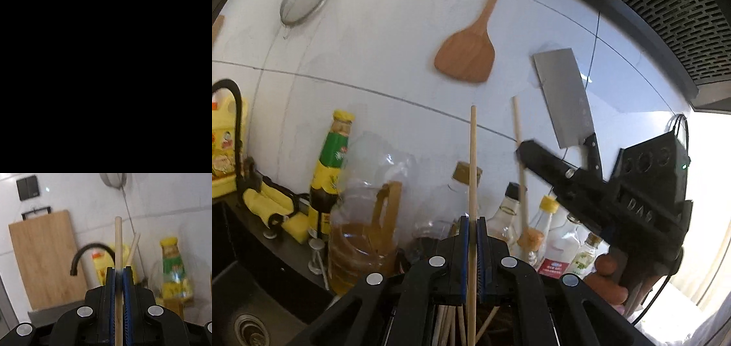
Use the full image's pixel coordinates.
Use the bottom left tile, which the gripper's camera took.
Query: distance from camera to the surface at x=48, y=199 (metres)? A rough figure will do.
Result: 0.73 m
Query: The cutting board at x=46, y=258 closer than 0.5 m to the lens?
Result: no
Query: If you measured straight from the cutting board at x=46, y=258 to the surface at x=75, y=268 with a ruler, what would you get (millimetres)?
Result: 220 mm
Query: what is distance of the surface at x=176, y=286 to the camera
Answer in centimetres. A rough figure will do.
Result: 38 cm
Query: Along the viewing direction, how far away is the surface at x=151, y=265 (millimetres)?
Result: 681 mm
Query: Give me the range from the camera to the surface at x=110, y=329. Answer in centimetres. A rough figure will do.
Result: 8 cm
